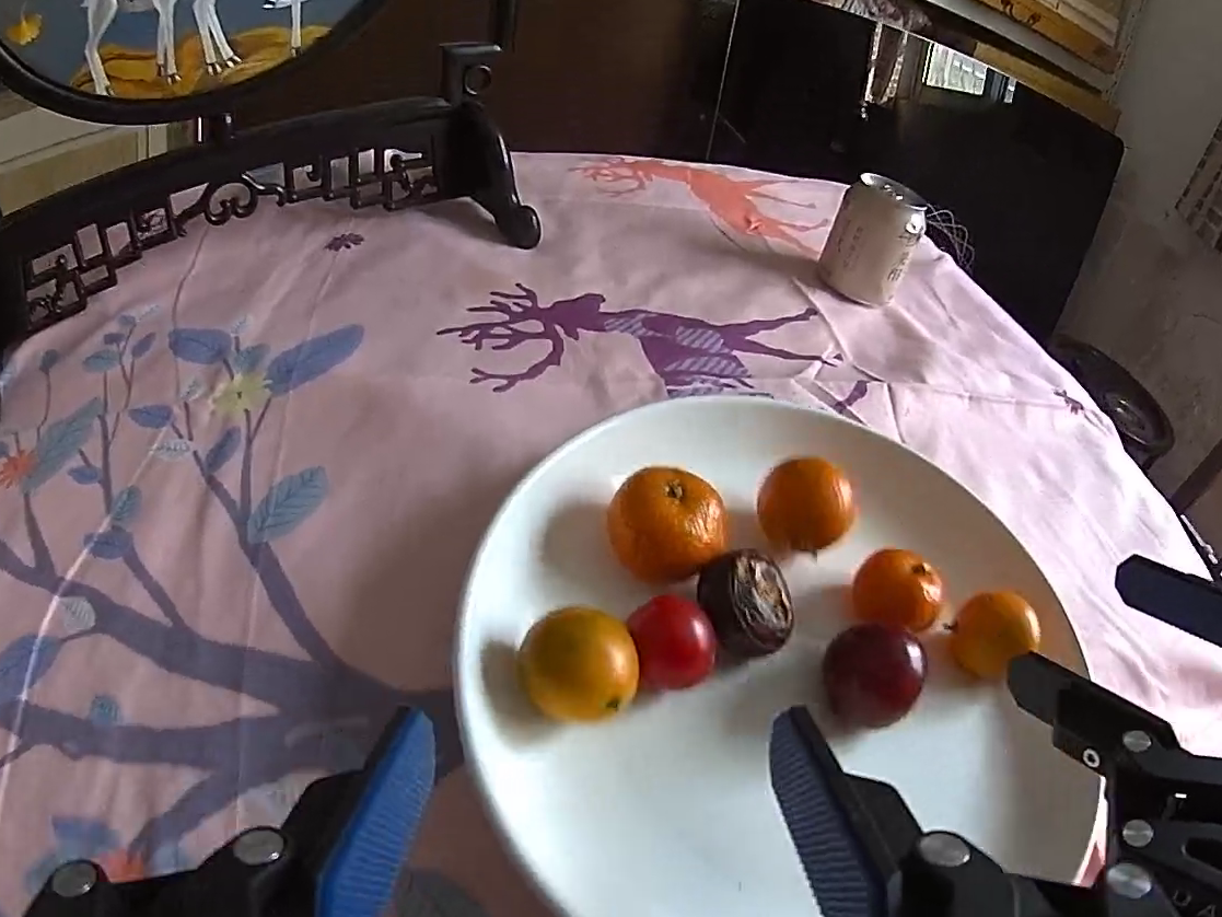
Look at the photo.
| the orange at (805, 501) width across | 1.6 inches |
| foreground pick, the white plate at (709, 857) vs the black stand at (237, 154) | the white plate |
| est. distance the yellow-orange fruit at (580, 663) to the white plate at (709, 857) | 3.0 inches |
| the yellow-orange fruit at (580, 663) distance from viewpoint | 7.7 inches |
